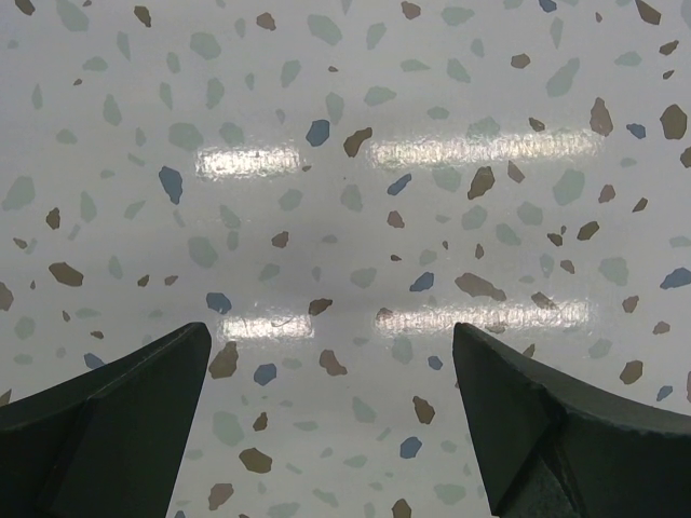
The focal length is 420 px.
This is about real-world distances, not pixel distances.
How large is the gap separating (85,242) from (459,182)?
0.719 feet

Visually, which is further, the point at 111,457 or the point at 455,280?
the point at 455,280

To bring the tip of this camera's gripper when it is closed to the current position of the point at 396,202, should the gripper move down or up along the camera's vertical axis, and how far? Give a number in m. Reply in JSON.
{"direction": "up", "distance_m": 0.058}

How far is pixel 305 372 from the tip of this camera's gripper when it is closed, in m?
0.114

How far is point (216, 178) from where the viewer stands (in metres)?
0.238

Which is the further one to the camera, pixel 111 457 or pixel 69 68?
pixel 69 68

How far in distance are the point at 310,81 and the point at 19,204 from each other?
0.183 m

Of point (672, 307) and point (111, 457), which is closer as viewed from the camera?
point (111, 457)

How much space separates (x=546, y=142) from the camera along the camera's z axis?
0.233m

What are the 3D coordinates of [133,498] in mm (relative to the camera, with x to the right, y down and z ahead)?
(-50, 54, 95)

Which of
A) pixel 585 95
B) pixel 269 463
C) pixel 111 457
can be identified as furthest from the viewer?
pixel 269 463

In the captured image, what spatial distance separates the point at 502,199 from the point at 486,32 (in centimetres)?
9.0

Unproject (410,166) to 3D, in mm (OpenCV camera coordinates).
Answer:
(33, -54, 236)

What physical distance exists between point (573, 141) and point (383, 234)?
118 mm

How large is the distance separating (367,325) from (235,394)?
9.1cm

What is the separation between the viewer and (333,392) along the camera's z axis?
0.834ft

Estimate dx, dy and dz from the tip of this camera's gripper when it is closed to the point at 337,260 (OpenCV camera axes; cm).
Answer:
(-0.1, -2.5, 9.5)

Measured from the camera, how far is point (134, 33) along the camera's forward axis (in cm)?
22.9

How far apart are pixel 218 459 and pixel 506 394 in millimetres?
223

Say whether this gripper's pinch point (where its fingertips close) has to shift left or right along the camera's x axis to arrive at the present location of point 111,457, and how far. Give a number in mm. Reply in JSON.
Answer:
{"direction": "left", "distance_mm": 42}

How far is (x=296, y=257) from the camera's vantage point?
24.4cm

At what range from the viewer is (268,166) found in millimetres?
237

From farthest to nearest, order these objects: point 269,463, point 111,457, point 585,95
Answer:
point 269,463 → point 585,95 → point 111,457

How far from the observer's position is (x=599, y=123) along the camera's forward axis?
9.09 inches

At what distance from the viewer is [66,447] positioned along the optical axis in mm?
73

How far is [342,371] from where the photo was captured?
0.252 metres

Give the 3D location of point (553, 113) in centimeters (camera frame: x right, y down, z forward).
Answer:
(11.1, -8.2, 23.1)
